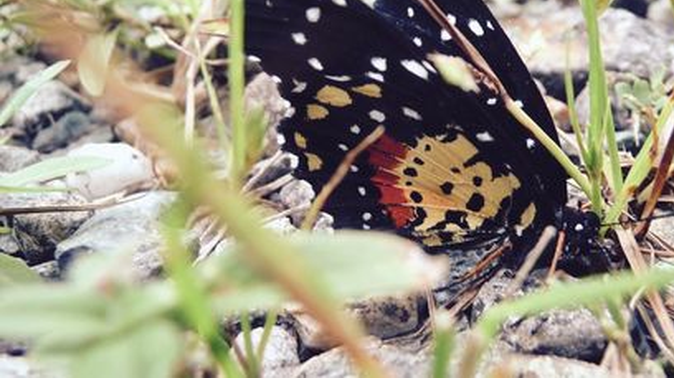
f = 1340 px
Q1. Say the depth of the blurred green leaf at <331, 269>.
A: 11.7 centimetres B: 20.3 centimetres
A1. A: 11.7 centimetres

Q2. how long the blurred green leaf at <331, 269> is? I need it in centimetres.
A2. 2.0 centimetres

